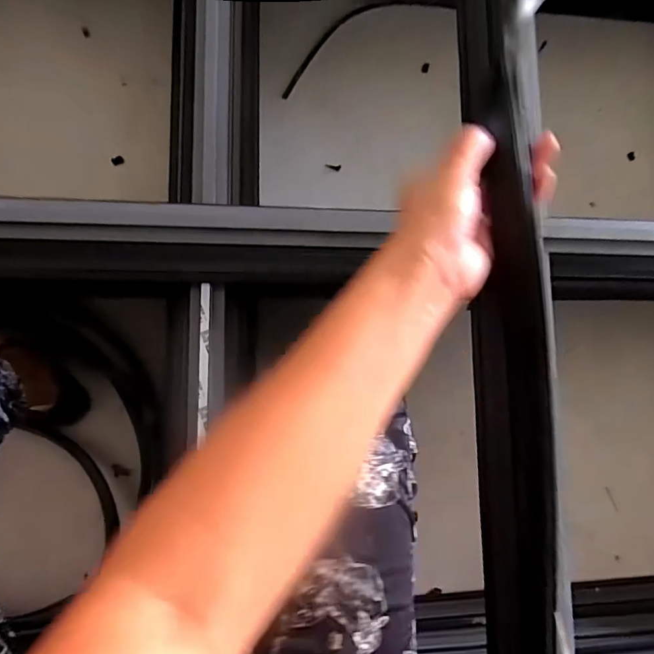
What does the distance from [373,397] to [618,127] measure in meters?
0.99

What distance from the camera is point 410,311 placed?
0.28 m

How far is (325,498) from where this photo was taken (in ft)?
0.85

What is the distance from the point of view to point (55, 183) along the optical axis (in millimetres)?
806

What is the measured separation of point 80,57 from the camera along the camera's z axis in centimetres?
85.1

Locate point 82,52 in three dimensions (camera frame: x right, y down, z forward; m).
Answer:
(-0.424, -0.474, 0.852)

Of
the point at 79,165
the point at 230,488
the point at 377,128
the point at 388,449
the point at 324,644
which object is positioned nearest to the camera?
the point at 230,488

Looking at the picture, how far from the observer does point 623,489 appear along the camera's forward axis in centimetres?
90.4

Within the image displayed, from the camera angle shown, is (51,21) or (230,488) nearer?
(230,488)

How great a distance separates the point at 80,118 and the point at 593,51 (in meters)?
0.97

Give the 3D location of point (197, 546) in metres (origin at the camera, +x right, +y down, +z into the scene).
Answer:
(-0.057, 0.096, 0.210)

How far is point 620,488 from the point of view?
904mm

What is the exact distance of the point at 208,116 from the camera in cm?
54.7

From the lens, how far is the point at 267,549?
0.24 meters

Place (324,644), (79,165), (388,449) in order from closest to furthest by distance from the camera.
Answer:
(324,644)
(388,449)
(79,165)

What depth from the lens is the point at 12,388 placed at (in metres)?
0.53

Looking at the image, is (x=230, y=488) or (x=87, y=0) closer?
(x=230, y=488)

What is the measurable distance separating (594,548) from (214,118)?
970 mm

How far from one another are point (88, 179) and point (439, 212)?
0.73m

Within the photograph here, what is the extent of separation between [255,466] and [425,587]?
725 mm

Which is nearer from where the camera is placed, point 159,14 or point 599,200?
point 159,14

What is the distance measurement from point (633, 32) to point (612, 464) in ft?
2.76

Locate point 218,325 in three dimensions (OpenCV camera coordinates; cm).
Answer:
(-11.5, -0.2, 51.8)
